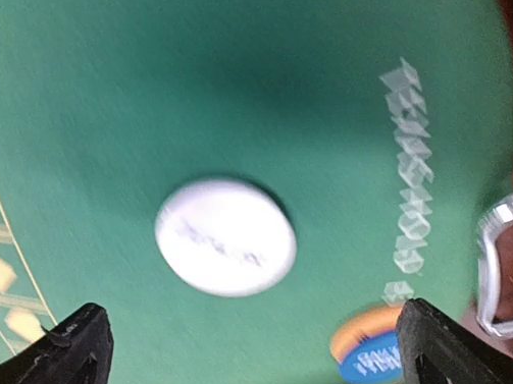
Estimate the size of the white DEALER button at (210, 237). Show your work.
True span ≈ 5.1 cm
Opposite edges: (156, 237), (295, 237)
Span in pixels = 295 - 156 = 139 px
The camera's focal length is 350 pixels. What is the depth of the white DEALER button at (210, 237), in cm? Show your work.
Distance = focal length × true span / span in pixels = 350 × 5.1 / 139 = 12.8 cm
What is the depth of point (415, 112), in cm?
10.6
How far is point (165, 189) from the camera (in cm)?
11.5
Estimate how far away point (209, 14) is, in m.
0.095
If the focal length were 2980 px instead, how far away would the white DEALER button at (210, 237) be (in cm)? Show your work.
Distance = focal length × true span / span in pixels = 2980 × 5.1 / 139 = 109.3 cm
